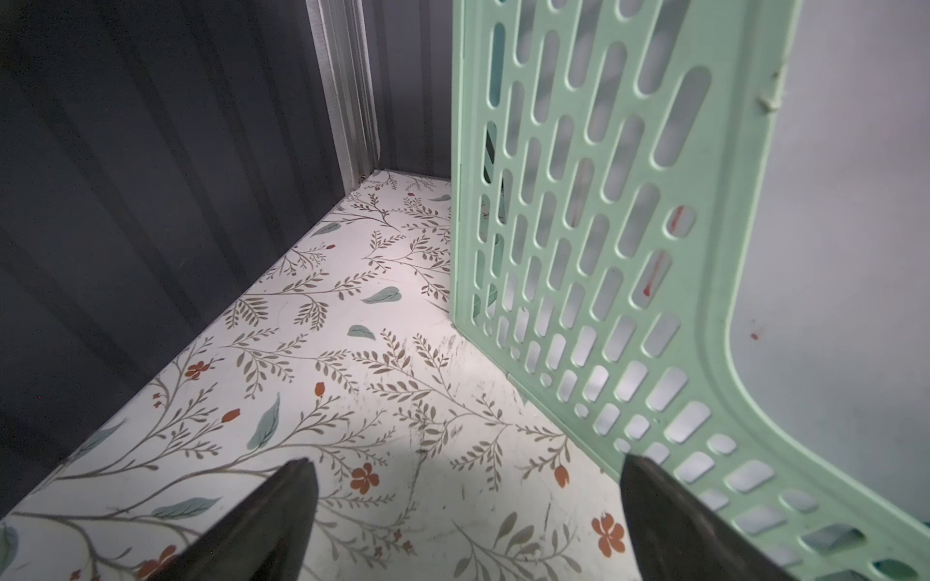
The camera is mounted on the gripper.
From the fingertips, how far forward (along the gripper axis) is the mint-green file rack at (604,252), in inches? 2.3 in.
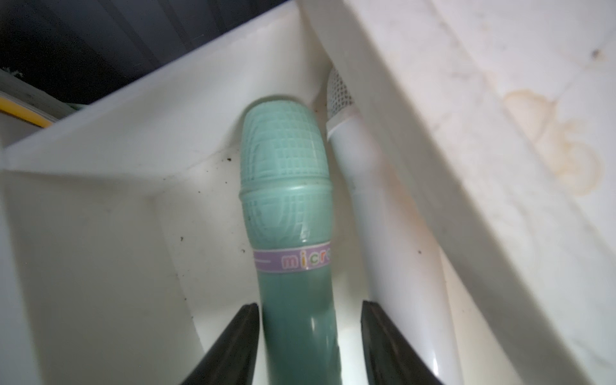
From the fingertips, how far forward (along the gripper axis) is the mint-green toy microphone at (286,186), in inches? 0.6 in.
